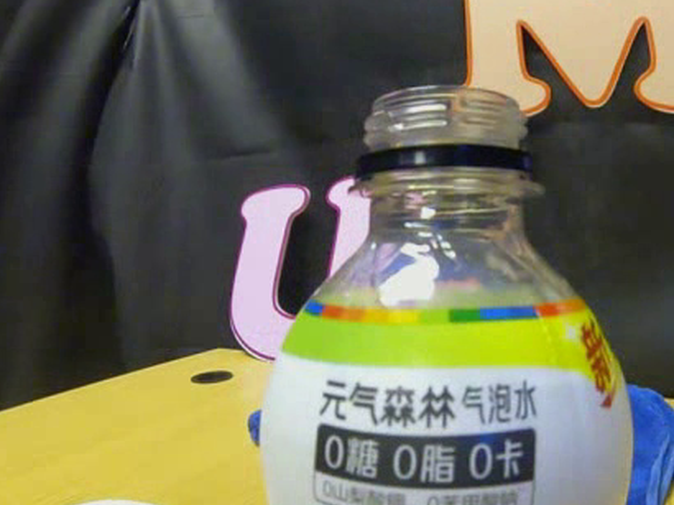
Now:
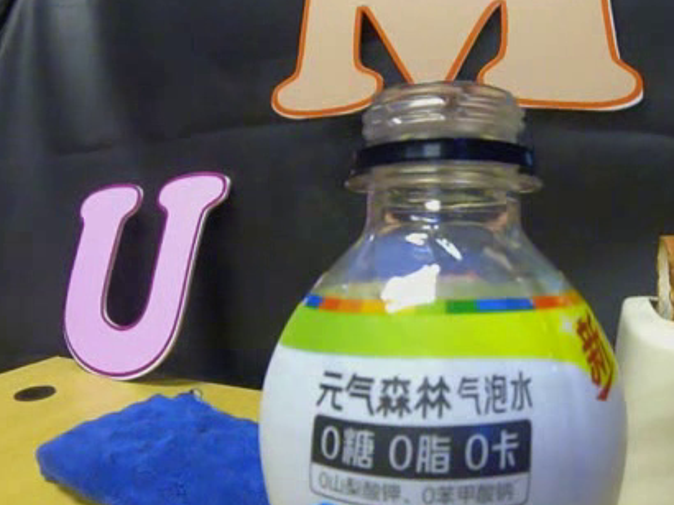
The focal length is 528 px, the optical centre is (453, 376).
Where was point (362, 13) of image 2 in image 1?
[521, 28]
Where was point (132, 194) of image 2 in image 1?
[298, 195]
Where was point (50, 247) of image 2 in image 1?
[212, 243]
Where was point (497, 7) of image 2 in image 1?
[641, 23]
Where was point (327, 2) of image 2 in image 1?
[486, 17]
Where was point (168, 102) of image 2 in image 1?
[326, 108]
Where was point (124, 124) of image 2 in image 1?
[281, 128]
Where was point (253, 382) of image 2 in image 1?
hidden
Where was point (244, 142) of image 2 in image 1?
hidden
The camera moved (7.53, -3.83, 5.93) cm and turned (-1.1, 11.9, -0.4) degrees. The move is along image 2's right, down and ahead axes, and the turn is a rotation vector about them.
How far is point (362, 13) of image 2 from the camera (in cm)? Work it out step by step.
Match in image 1: (521, 28)
Lens distortion: too large to triangulate
Estimated depth ≈ 44.3 cm
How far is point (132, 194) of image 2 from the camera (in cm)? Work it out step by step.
Match in image 1: (298, 195)
Lens distortion: too large to triangulate
Estimated depth ≈ 57.5 cm
